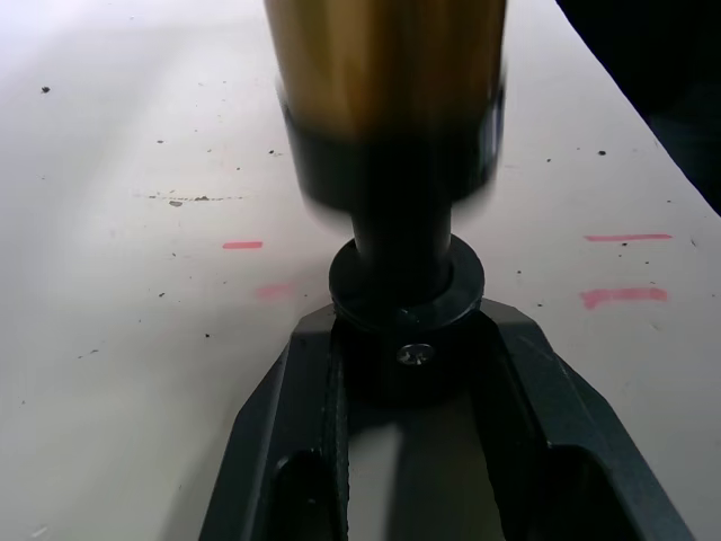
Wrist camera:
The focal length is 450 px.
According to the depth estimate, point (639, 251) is 114mm from the camera.
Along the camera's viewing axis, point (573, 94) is 169mm out.
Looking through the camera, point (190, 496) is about 79mm away.
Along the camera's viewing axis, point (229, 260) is 115mm out.
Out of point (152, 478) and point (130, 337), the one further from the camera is point (130, 337).
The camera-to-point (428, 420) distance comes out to 88mm.
